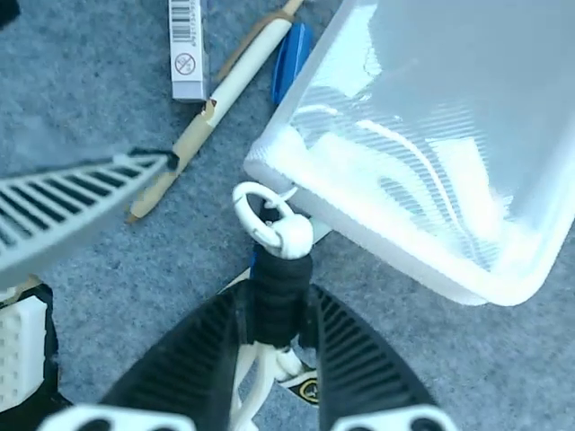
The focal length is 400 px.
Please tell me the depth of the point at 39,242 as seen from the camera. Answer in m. 0.102 meters
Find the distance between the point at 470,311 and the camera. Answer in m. 0.230 meters
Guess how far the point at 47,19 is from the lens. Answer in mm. 212 millimeters
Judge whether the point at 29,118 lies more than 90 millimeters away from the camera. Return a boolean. true
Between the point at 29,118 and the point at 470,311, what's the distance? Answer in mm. 264 millimeters
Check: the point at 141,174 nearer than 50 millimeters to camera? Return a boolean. false
